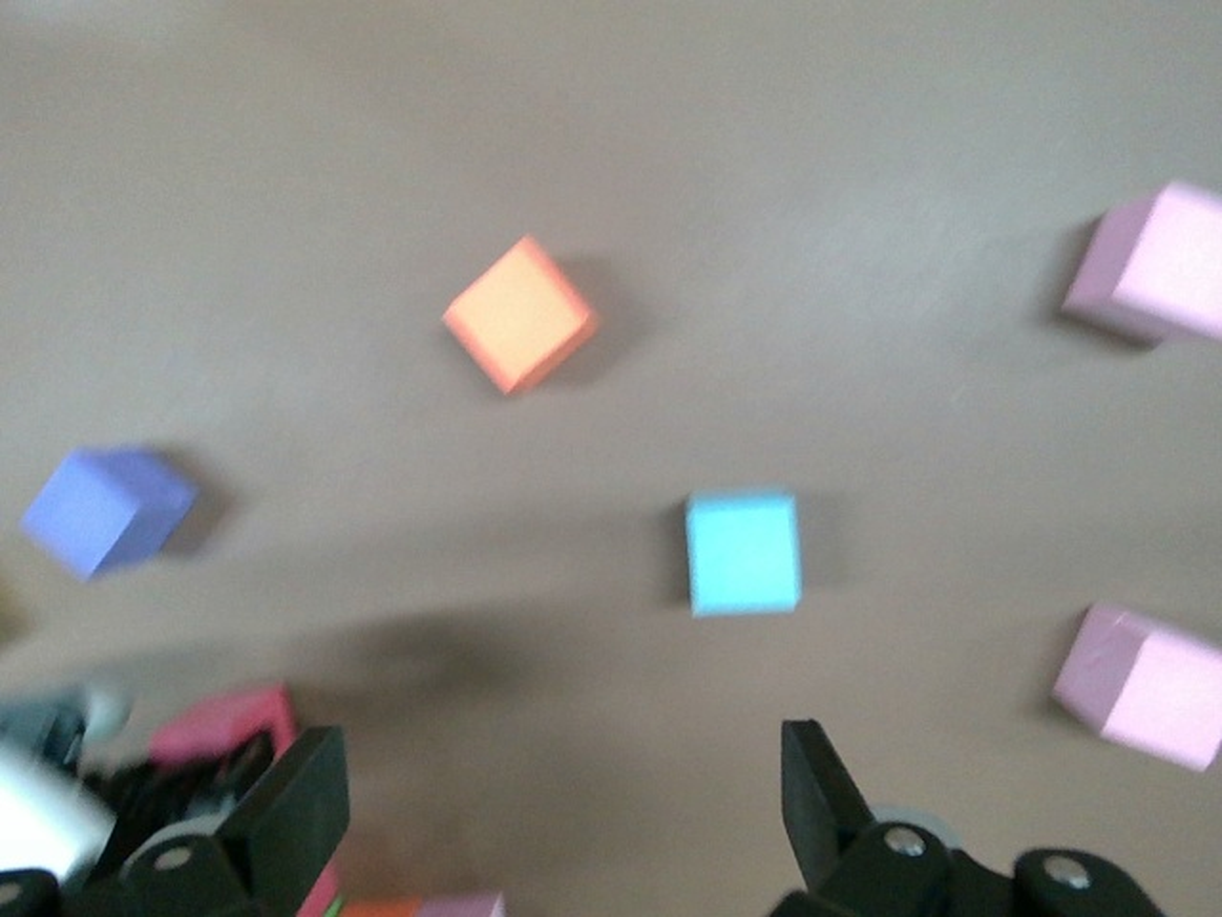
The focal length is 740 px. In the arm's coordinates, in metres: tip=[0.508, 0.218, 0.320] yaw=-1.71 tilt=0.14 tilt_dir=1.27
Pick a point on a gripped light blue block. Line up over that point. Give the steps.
Gripped light blue block: pixel (745, 554)
Where the gripper would land: (662, 505)
Gap right in the picture ≈ 0.051 m
Gap up in the picture ≈ -0.019 m
Picture right, in the arm's axes = (cos(yaw), sin(yaw)) = (cos(-1.71), sin(-1.71)) = (-0.139, -0.990)
Picture up, in the arm's axes = (-sin(yaw), cos(yaw)) = (0.990, -0.139)
Move = gap right · picture right + gap up · picture up = 0.051 · (-0.139, -0.990) + (-0.019) · (0.990, -0.139) = (-0.026, -0.048) m
Target = tip + move = (0.508, 0.218) + (-0.026, -0.048) = (0.482, 0.170) m
Length of the move = √((-0.026)² + (-0.048)²) = 0.055 m
Already lined up (within 0.02 m)? 0.055 ≥ 0.02, so no
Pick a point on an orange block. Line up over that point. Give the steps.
Orange block: pixel (520, 319)
Where the gripper would land: (662, 505)
Gap right in the picture ≈ -0.076 m
Gap up in the picture ≈ 0.117 m
Picture right, in the arm's axes = (cos(yaw), sin(yaw)) = (cos(-1.71), sin(-1.71)) = (-0.139, -0.990)
Picture up, in the arm's axes = (-sin(yaw), cos(yaw)) = (0.990, -0.139)
Move = gap right · picture right + gap up · picture up = -0.076 · (-0.139, -0.990) + 0.117 · (0.990, -0.139) = (0.126, 0.059) m
Target = tip + move = (0.508, 0.218) + (0.126, 0.059) = (0.634, 0.277) m
Length of the move = √(0.126² + 0.059²) = 0.139 m
Already lined up (within 0.02 m)? 0.139 ≥ 0.02, so no
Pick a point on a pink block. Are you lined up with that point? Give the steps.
Pink block: pixel (1138, 679)
Where the gripper would land: (662, 505)
Gap right in the picture ≈ 0.266 m
Gap up in the picture ≈ -0.087 m
Picture right, in the arm's axes = (cos(yaw), sin(yaw)) = (cos(-1.71), sin(-1.71)) = (-0.139, -0.990)
Picture up, in the arm's axes = (-sin(yaw), cos(yaw)) = (0.990, -0.139)
Move = gap right · picture right + gap up · picture up = 0.266 · (-0.139, -0.990) + (-0.087) · (0.990, -0.139) = (-0.123, -0.251) m
Target = tip + move = (0.508, 0.218) + (-0.123, -0.251) = (0.385, -0.033) m
Length of the move = √((-0.123)² + (-0.251)²) = 0.280 m
Lined up (within 0.02 m)? 0.280 ≥ 0.02, so no
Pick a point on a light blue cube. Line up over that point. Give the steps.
Light blue cube: pixel (111, 505)
Where the gripper would land: (662, 505)
Gap right in the picture ≈ -0.337 m
Gap up in the picture ≈ 0.010 m
Picture right, in the arm's axes = (cos(yaw), sin(yaw)) = (cos(-1.71), sin(-1.71)) = (-0.139, -0.990)
Picture up, in the arm's axes = (-sin(yaw), cos(yaw)) = (0.990, -0.139)
Move = gap right · picture right + gap up · picture up = -0.337 · (-0.139, -0.990) + 0.010 · (0.990, -0.139) = (0.057, 0.332) m
Target = tip + move = (0.508, 0.218) + (0.057, 0.332) = (0.565, 0.550) m
Length of the move = √(0.057² + 0.332²) = 0.337 m
Already lined up (within 0.02 m)? 0.337 ≥ 0.02, so no
